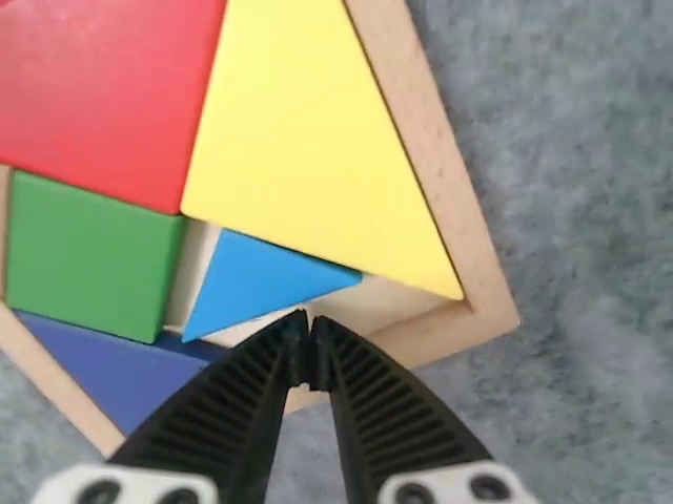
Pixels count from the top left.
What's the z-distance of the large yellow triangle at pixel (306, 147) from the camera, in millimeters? 111 millimeters
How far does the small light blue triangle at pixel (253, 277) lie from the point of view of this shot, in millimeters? 124 millimeters
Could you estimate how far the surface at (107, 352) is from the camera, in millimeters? 131 millimeters
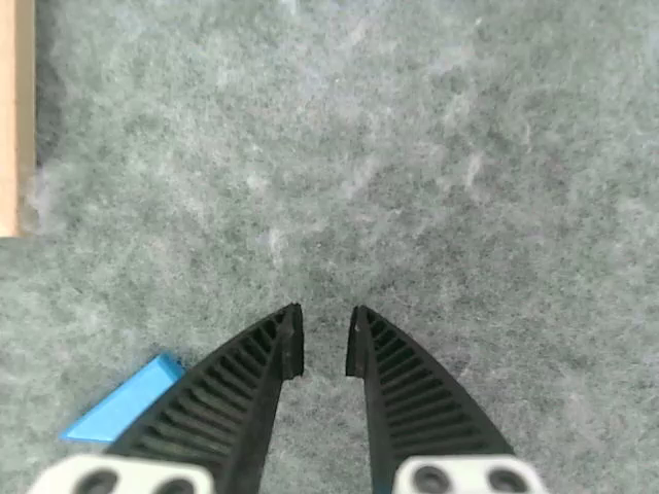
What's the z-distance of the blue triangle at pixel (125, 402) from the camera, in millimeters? 126 millimeters
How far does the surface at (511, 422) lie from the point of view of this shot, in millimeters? 143 millimeters
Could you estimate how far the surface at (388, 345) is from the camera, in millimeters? 110 millimeters
